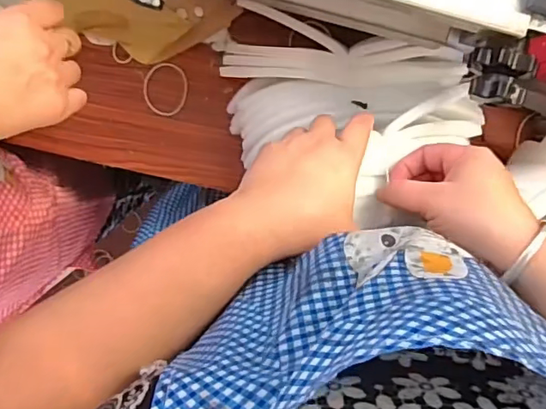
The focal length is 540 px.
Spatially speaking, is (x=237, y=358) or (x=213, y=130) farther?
(x=213, y=130)

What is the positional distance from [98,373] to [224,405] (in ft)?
0.375

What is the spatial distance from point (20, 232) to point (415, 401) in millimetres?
403

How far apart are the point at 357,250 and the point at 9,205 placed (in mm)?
334

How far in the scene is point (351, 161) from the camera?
1.173 ft

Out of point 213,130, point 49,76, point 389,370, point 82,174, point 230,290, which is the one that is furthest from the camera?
point 82,174

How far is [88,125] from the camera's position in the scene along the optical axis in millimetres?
520

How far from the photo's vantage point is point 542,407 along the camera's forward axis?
0.202 metres

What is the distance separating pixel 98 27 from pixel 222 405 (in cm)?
42.6

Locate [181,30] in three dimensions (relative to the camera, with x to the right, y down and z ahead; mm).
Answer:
(-88, -168, 522)

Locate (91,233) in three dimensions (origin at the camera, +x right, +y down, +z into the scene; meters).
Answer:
(-0.236, 0.037, 0.703)

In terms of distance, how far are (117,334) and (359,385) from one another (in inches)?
5.68

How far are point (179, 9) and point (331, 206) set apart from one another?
289 millimetres

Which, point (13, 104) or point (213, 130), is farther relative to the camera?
point (213, 130)

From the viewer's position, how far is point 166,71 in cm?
52.7

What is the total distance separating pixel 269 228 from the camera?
323 mm

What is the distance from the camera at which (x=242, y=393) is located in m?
0.214

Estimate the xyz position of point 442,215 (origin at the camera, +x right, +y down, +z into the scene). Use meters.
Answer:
(0.107, 0.007, 0.341)

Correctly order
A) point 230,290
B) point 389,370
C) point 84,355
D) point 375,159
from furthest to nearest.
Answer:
point 375,159, point 230,290, point 84,355, point 389,370

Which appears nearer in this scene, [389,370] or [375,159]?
[389,370]

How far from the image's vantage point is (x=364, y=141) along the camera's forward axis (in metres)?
0.374

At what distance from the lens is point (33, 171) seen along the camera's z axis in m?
0.552

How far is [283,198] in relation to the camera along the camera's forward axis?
0.328m
